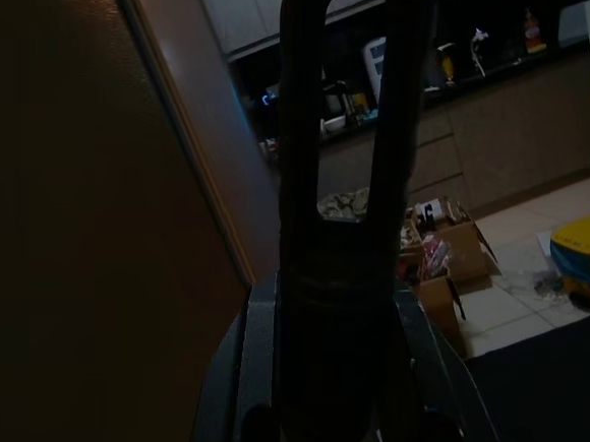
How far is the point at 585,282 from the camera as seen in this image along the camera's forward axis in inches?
47.82

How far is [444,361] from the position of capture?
7.1cm

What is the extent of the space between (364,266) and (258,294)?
0.94 inches

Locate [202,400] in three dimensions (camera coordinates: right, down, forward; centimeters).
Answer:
(-1.5, 2.9, 6.7)

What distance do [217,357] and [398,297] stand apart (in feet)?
0.122

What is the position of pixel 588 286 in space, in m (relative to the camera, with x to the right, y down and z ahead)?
(0.863, 0.191, 1.213)

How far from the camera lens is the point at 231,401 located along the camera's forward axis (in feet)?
0.216

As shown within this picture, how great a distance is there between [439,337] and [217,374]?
0.040m

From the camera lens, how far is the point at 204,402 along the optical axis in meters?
0.067

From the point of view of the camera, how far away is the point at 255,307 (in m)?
0.079

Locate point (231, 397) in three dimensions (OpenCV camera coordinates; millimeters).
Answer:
(-10, 28, 66)

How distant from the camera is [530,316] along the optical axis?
1304 millimetres

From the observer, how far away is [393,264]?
0.072 metres

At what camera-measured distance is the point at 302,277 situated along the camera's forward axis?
73 mm

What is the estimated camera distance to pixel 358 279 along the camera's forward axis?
7.1 centimetres
